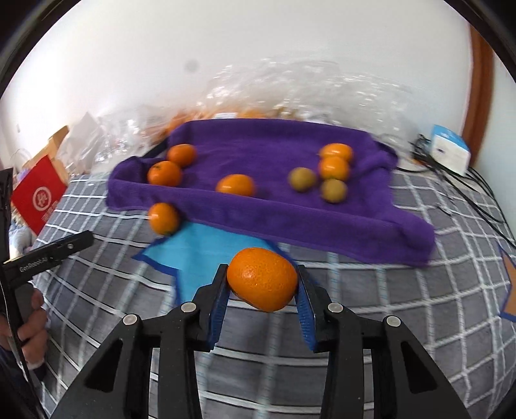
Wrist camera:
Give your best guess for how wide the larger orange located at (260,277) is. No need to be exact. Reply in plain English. Approximately 38 mm.
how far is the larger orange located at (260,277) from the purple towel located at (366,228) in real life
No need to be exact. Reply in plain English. About 92 mm, straight-line.
